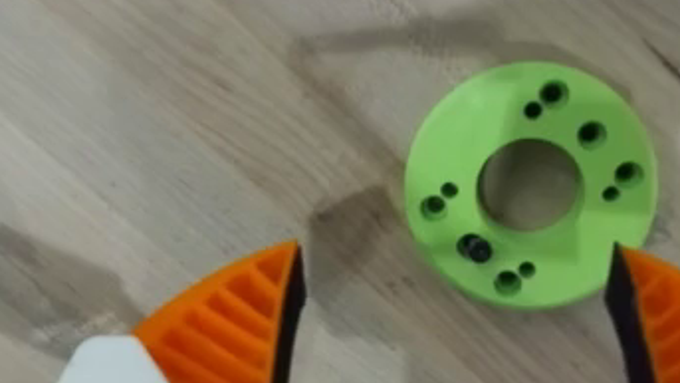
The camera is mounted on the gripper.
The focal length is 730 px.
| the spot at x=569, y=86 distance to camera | 0.239 metres |
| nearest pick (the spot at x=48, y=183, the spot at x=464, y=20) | the spot at x=464, y=20 |
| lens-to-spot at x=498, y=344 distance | 0.280 metres |
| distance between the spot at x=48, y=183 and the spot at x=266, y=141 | 0.090 metres |
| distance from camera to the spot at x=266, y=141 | 0.285 metres |
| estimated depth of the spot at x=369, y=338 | 0.291 metres |
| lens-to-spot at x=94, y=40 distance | 0.292 metres |
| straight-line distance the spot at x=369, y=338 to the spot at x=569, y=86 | 0.126 metres |
